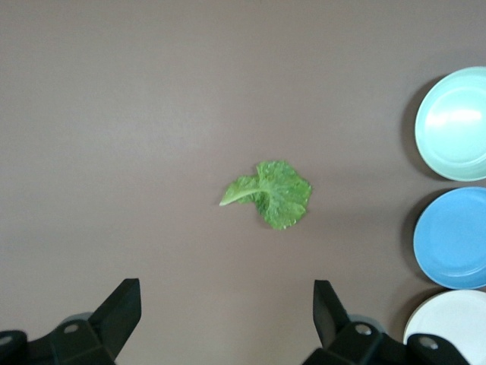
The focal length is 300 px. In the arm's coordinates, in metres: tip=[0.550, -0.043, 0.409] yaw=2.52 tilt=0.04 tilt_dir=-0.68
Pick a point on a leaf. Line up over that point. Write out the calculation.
Leaf: at (279, 193)
Going straight down, the gripper lands at: (248, 199)
Offset right in the picture ≈ 0.058 m
Offset up in the picture ≈ 0.013 m
Picture right, in the arm's axes = (cos(yaw), sin(yaw)) = (cos(2.52), sin(2.52)) = (-0.813, 0.582)
Picture up, in the arm's axes = (-sin(yaw), cos(yaw)) = (-0.582, -0.813)
Move = offset right · picture right + offset up · picture up = 0.058 · (-0.813, 0.582) + 0.013 · (-0.582, -0.813) = (-0.055, 0.023) m
Goal = tip + move = (0.550, -0.043) + (-0.055, 0.023) = (0.495, -0.020) m
Length of the move = √((-0.055)² + 0.023²) = 0.060 m
Lined up already (within 0.02 m)? 0.060 ≥ 0.02, so no
